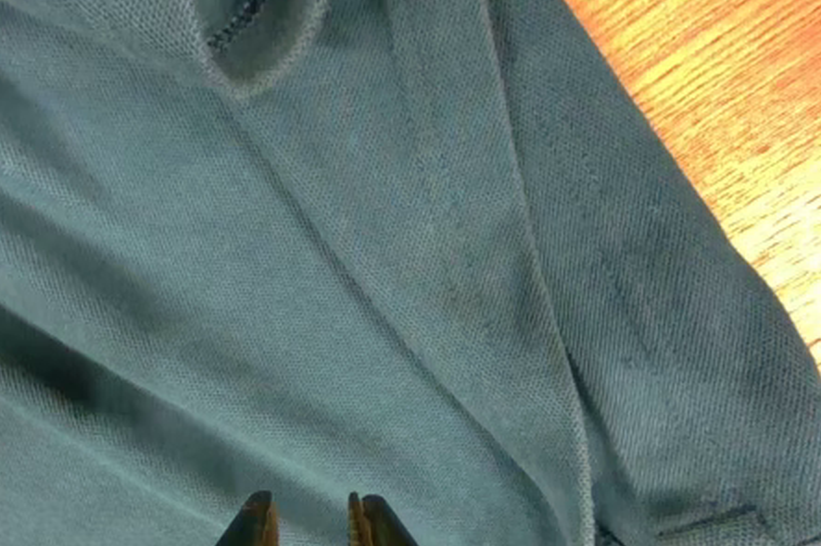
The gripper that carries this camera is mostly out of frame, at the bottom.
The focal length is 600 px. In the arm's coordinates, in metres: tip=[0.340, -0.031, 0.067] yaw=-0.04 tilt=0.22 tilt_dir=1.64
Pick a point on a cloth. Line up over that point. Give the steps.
Cloth: at (214, 234)
Spot straight below the gripper: (333, 368)
Offset right in the picture: about -0.032 m
Offset up in the picture: about 0.037 m
Picture right, in the arm's axes = (cos(yaw), sin(yaw)) = (cos(-0.04), sin(-0.04)) = (0.999, -0.040)
Picture up, in the arm's axes = (-sin(yaw), cos(yaw)) = (0.040, 0.999)
Move = offset right * picture right + offset up * picture up = -0.032 * (0.999, -0.040) + 0.037 * (0.040, 0.999) = (-0.030, 0.038) m
Target = tip + move = (0.340, -0.031) + (-0.030, 0.038) = (0.310, 0.007) m
Length of the move = sqrt((-0.030)^2 + 0.038^2) = 0.048 m
Lined up before the move (within 0.02 m)? 0.048 >= 0.02, so no
